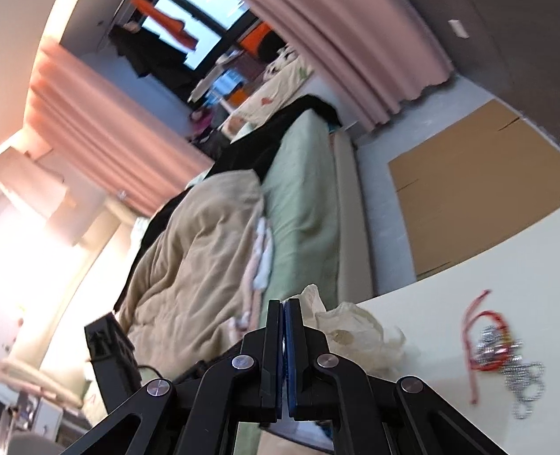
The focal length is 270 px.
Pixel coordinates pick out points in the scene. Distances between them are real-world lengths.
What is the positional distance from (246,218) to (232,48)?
7.200 ft

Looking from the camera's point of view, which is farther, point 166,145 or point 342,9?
point 166,145

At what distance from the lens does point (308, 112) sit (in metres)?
1.15

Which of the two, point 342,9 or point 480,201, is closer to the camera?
point 480,201

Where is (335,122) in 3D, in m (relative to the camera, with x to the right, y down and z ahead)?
(0.275, -0.529, 1.271)

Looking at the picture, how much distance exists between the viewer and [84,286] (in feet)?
5.70

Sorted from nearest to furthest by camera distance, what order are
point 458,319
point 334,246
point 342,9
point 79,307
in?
point 458,319 → point 334,246 → point 342,9 → point 79,307

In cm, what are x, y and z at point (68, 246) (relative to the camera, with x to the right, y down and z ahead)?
(-179.2, 13.9, 179.0)

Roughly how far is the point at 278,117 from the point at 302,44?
0.45 meters

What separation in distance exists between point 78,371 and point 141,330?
1434 millimetres

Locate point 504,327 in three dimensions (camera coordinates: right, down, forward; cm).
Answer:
(19.1, 8.2, 15.9)

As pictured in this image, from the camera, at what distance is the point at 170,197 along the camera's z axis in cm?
214.3

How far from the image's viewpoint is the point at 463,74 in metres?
1.08

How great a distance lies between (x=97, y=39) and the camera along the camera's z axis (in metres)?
1.62

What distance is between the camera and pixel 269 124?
1203 millimetres

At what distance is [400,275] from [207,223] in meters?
0.62

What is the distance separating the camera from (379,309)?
0.947 feet

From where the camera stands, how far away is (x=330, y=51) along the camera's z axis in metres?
1.17

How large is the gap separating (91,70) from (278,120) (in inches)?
62.29

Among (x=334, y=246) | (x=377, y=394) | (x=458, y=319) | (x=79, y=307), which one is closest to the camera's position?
(x=377, y=394)

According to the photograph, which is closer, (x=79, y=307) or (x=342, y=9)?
(x=342, y=9)

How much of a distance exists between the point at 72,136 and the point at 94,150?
0.915 feet

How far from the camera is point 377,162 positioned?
4.296 ft
